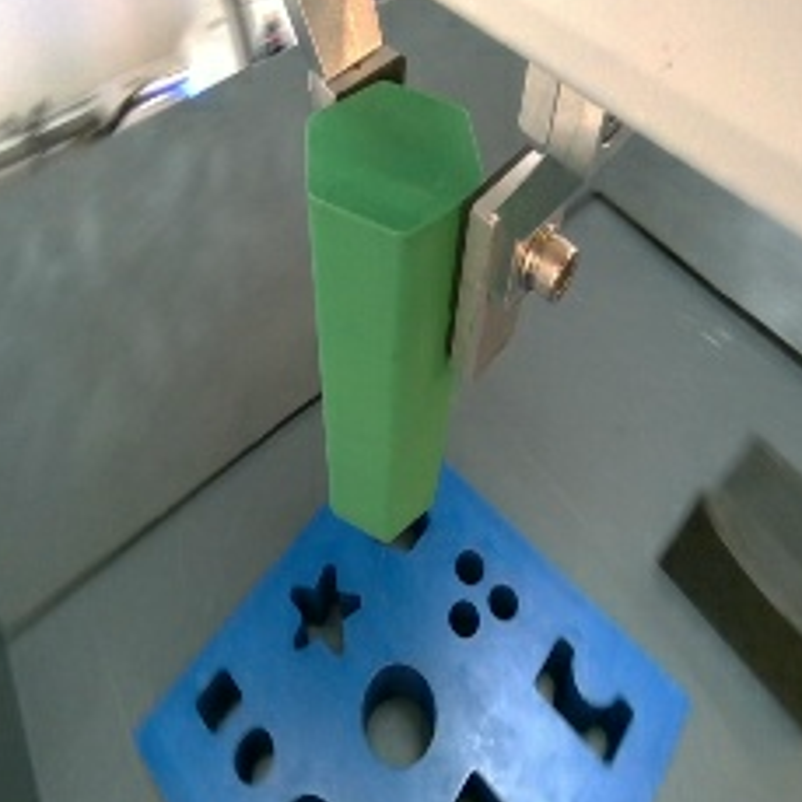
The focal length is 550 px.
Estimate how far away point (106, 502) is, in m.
0.41
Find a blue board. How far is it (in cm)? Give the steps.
Location: (457, 688)
Opposite edges: (204, 654), (642, 654)
Apparent size = 642 − 204 = 438 px
Real size ≈ 26.3 cm
Distance = focal length × real size ÷ apparent size = 550 × 26.3 ÷ 438 = 33.0 cm
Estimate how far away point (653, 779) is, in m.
0.29
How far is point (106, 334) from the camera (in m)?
0.40
